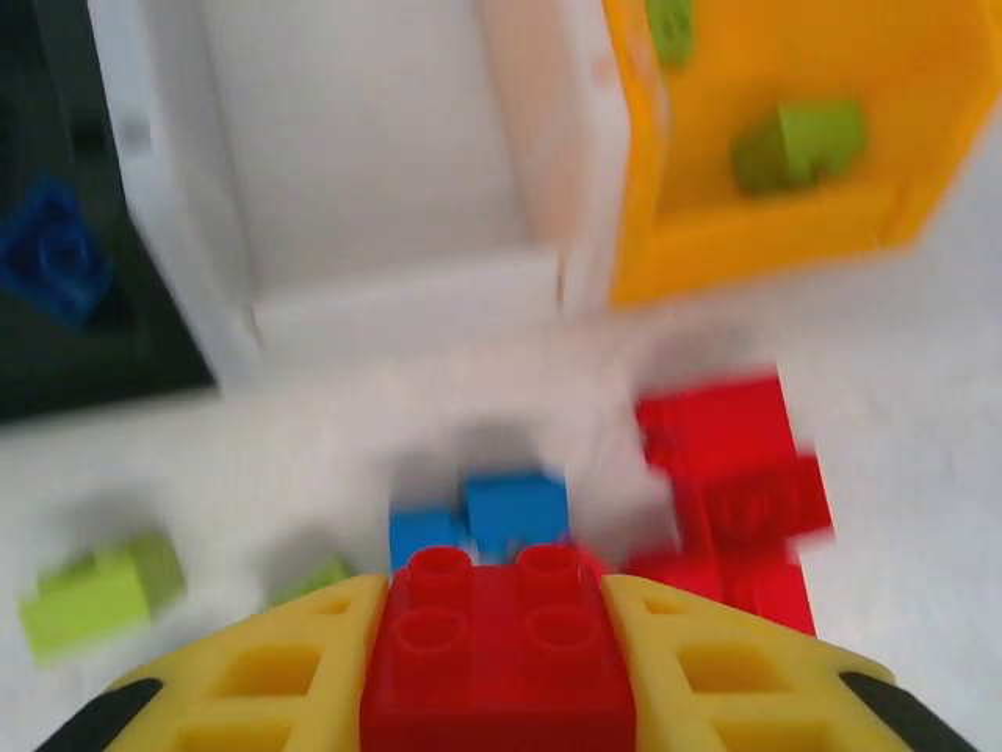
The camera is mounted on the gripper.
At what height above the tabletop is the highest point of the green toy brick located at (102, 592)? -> 0.031 meters
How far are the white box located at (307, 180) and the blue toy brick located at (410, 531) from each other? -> 0.126 meters
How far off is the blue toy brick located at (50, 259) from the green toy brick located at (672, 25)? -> 0.227 meters
